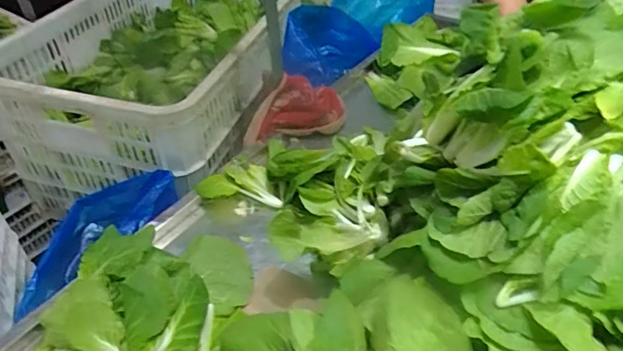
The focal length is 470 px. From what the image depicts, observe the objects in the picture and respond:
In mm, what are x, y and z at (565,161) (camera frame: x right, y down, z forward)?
(229, -12, 427)

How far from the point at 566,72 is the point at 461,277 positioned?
216 mm

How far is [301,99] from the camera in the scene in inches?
30.08

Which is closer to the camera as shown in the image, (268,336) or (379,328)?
(379,328)

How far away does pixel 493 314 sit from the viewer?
0.381m

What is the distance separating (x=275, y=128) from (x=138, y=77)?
298 mm

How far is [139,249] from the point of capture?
558mm

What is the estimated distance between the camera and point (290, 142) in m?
0.780

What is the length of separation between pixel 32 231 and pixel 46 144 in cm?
71.8

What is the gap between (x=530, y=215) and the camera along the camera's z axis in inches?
15.77

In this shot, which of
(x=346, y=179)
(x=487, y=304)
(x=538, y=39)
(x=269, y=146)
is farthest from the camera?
(x=269, y=146)

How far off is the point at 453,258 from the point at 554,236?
8.6cm

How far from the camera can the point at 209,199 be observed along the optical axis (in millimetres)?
679

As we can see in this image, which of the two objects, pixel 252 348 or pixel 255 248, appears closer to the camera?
pixel 252 348

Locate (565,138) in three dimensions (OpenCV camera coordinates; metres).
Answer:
(0.225, -0.033, 0.421)

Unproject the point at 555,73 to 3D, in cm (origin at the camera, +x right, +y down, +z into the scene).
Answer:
(23.3, -9.7, 45.2)

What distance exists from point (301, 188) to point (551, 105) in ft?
1.033

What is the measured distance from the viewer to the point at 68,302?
0.517 metres

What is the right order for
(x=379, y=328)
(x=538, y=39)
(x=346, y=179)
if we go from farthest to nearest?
(x=346, y=179), (x=538, y=39), (x=379, y=328)

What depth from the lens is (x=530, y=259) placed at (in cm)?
38.9

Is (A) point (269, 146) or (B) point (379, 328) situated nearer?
(B) point (379, 328)

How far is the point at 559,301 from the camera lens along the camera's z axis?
1.199 feet

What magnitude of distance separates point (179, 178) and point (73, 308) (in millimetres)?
280
